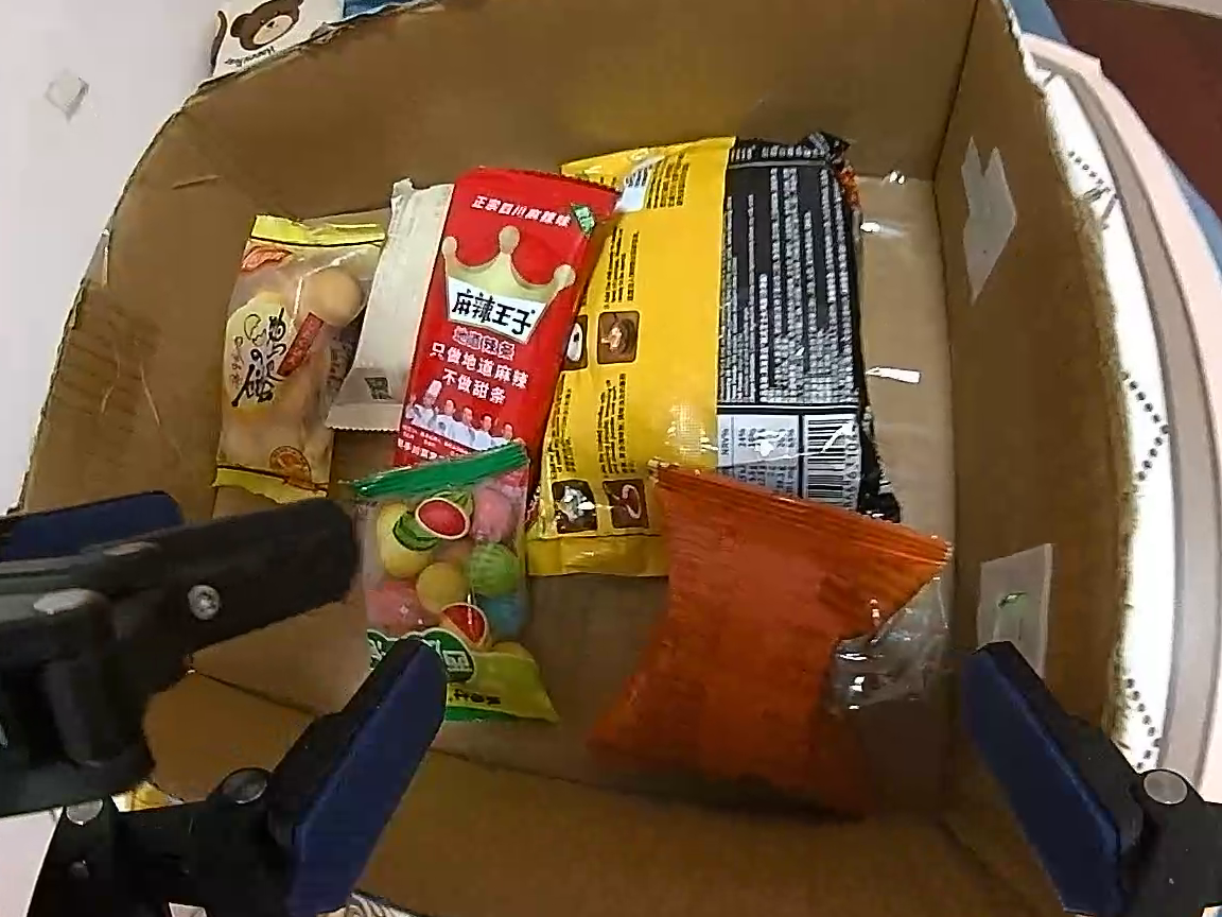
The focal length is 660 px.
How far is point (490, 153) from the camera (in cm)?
24.3
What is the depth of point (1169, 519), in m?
0.180
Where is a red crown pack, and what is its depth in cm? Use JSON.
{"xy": [521, 237], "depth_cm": 19.6}
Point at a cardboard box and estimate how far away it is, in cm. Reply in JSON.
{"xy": [515, 840], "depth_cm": 13.4}
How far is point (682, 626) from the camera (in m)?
0.164
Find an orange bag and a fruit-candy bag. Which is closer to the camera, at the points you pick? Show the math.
Orange bag: at (773, 576), depth: about 16.5 cm
Fruit-candy bag: at (438, 529), depth: about 19.2 cm
Comparison: 16.5 < 19.2
Answer: orange bag
